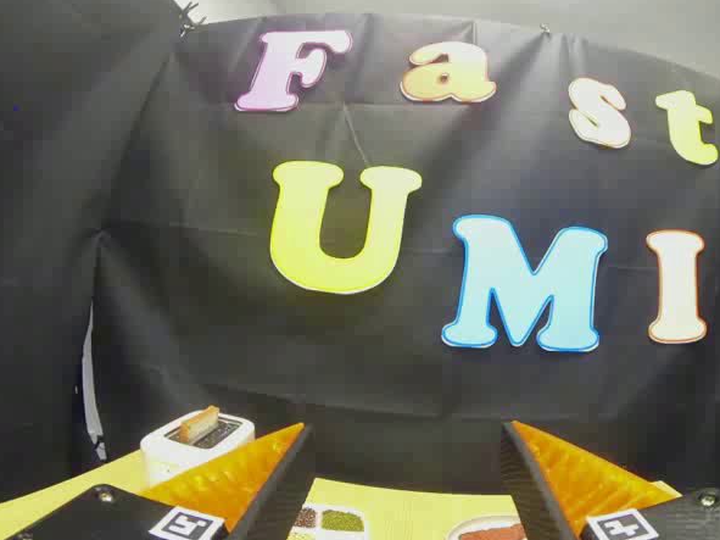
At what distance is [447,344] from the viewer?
0.729 m

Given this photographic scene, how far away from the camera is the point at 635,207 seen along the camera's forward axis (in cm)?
71.6

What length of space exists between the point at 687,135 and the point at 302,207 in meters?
0.985

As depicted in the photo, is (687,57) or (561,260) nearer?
(561,260)

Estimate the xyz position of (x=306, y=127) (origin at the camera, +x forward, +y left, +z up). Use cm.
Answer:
(82.4, 12.6, 35.6)

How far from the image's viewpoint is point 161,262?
0.823 m

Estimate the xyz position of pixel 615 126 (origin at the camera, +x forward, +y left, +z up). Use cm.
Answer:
(74.5, -58.9, 39.8)

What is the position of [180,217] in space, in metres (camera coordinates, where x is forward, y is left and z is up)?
(0.831, 0.406, 0.133)

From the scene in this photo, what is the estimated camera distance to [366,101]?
2.680 ft

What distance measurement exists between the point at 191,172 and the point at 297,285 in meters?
0.401

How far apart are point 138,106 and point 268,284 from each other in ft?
2.300

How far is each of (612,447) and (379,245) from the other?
711 mm

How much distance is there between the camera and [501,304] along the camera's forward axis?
28.57 inches

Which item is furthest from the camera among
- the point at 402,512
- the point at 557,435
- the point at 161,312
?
the point at 161,312

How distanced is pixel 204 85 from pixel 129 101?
22.1 centimetres

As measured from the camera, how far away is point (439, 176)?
77.4cm

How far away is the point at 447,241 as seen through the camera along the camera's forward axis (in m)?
0.754

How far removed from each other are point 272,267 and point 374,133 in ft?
1.255

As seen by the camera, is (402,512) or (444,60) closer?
(402,512)

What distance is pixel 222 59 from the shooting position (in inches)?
34.92

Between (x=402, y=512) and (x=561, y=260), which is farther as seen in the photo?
(x=561, y=260)

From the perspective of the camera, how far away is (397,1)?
3.437 ft

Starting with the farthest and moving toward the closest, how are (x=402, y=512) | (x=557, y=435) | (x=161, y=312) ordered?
(x=161, y=312), (x=557, y=435), (x=402, y=512)
